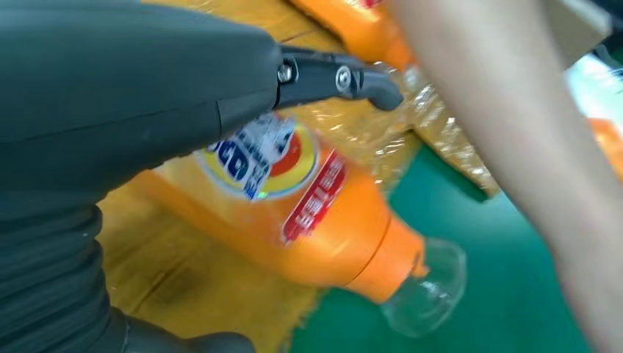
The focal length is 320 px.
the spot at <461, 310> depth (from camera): 23.4 centimeters
